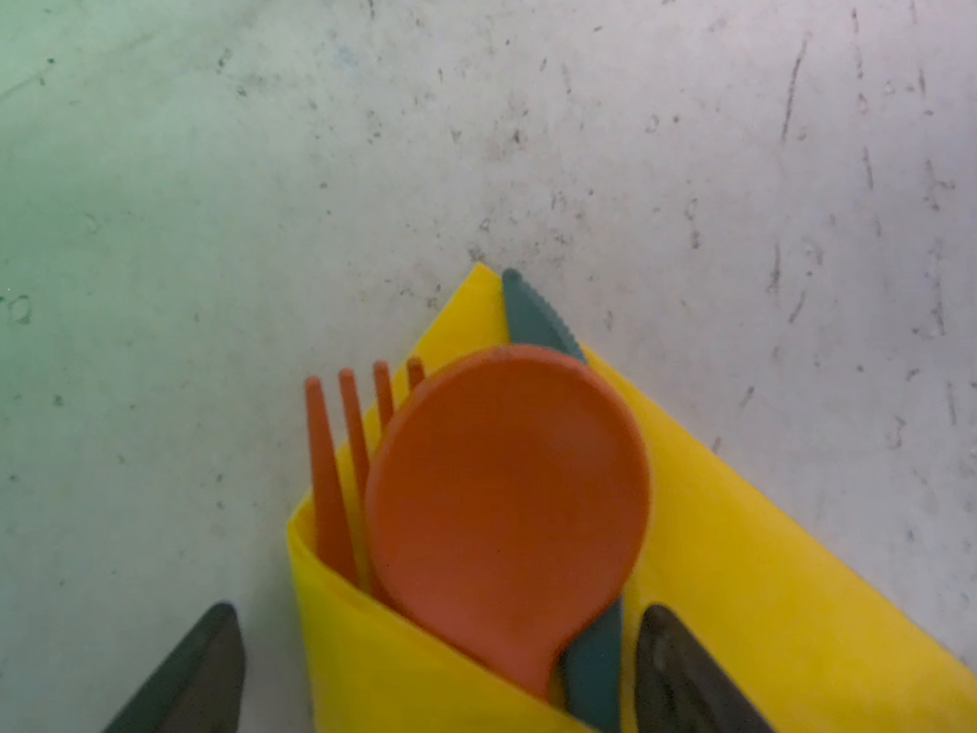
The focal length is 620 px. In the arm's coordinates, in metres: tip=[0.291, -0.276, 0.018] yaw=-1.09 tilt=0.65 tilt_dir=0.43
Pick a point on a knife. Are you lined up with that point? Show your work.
Knife: pixel (532, 311)
Spot straight below the gripper: (439, 650)
Error right in the picture ≈ 0.016 m
Error up in the picture ≈ 0.048 m
Picture right, in the arm's axes = (cos(yaw), sin(yaw)) = (cos(-1.09), sin(-1.09)) = (0.462, -0.887)
Picture up, in the arm's axes = (-sin(yaw), cos(yaw)) = (0.887, 0.462)
Move = error right × picture right + error up × picture up = 0.016 × (0.462, -0.887) + 0.048 × (0.887, 0.462) = (0.050, 0.008) m
Target = tip + move = (0.291, -0.276) + (0.050, 0.008) = (0.341, -0.268) m
Distance to move = √(0.050² + 0.008²) = 0.051 m
Lined up (within 0.02 m)? 0.051 ≥ 0.02, so no
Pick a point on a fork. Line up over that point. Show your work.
Fork: pixel (331, 515)
Spot straight below the gripper: (439, 650)
Error right in the picture ≈ -0.016 m
Error up in the picture ≈ 0.019 m
Picture right, in the arm's axes = (cos(yaw), sin(yaw)) = (cos(-1.09), sin(-1.09)) = (0.462, -0.887)
Picture up, in the arm's axes = (-sin(yaw), cos(yaw)) = (0.887, 0.462)
Move = error right × picture right + error up × picture up = -0.016 × (0.462, -0.887) + 0.019 × (0.887, 0.462) = (0.009, 0.023) m
Target = tip + move = (0.291, -0.276) + (0.009, 0.023) = (0.300, -0.253) m
Distance to move = √(0.009² + 0.023²) = 0.025 m
Already lined up (within 0.02 m)? 0.025 ≥ 0.02, so no
